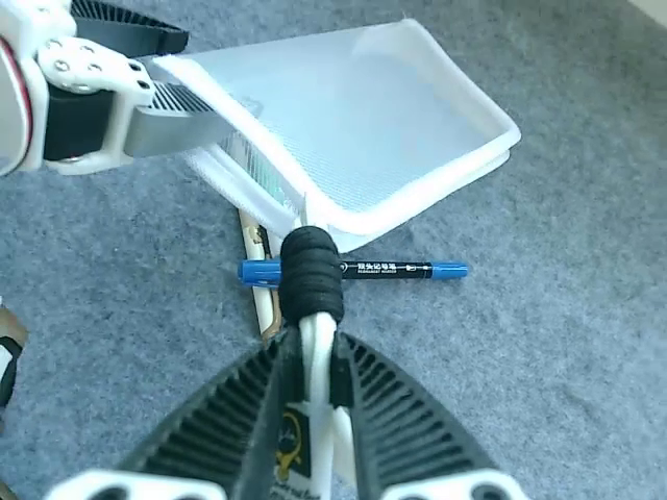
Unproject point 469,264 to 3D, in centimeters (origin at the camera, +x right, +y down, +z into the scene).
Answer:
(8.1, 0.9, 30.9)

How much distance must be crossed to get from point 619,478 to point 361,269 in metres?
0.195

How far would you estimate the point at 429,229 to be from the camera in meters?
0.313

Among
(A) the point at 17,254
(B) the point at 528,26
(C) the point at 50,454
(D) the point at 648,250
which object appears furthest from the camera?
(B) the point at 528,26

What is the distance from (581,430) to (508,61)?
0.903 feet

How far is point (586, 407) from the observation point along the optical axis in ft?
0.940

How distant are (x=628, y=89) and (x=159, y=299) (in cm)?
39.4

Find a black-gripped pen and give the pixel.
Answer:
[312, 277]

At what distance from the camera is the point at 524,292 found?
308mm

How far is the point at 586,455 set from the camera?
27.6 cm

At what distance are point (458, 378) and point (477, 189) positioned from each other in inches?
5.20

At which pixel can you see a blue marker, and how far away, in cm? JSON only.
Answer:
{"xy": [400, 271], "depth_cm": 28.6}

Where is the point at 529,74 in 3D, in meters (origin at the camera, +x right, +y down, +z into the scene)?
(0.146, -0.140, 0.375)

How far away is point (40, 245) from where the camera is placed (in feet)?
0.891

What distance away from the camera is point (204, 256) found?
28.3 centimetres

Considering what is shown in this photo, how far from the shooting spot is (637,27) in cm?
41.6

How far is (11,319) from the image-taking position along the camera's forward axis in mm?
257

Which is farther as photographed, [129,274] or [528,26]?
[528,26]

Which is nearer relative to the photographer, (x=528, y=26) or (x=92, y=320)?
(x=92, y=320)
